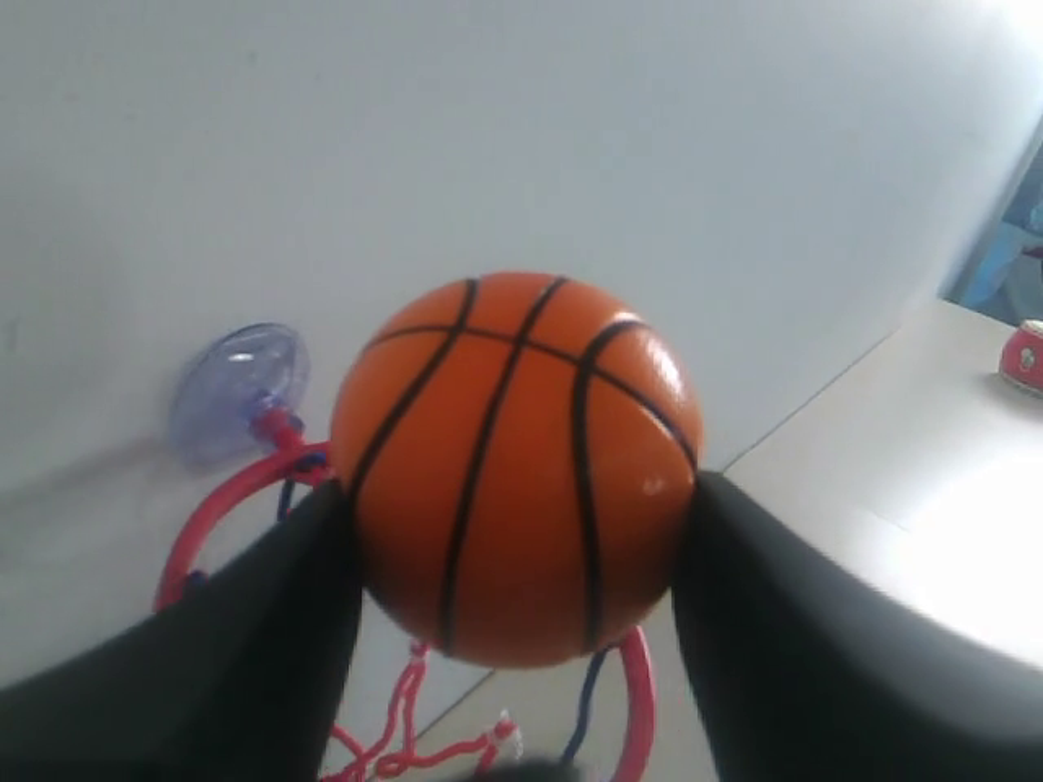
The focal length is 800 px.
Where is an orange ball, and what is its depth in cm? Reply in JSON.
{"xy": [515, 440], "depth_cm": 10.2}
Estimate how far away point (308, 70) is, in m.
0.174
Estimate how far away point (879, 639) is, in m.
0.073
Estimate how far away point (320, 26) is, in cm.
17.2
